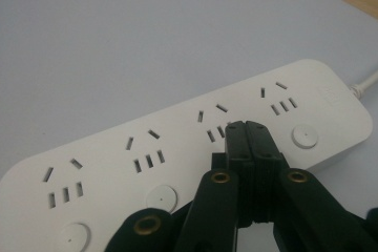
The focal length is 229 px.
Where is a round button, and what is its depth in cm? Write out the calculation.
Location: (304, 136)
Edge pixels: (292, 136), (317, 136)
Size in pixels = 317 - 292 = 25 px
Actual size ≈ 1.5 cm
Distance from the camera = focal length × actual size / size in pixels = 229 × 1.5 / 25 = 13.7 cm
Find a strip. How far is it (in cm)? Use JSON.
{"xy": [170, 158], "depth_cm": 12.2}
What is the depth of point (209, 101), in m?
0.140
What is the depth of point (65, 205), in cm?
10.9
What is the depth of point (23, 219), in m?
0.106
